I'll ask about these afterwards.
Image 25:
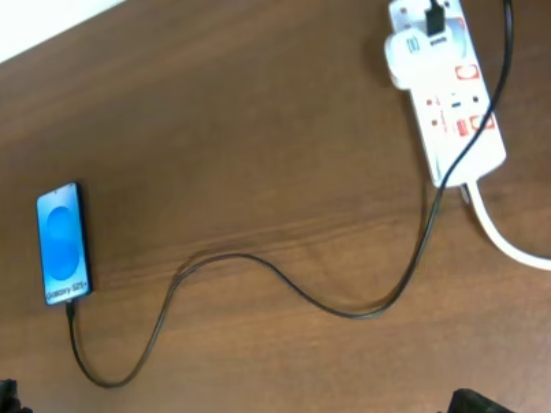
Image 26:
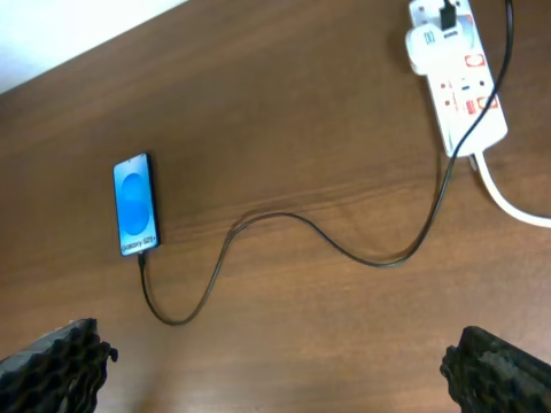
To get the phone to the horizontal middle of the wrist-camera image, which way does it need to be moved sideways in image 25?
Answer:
right
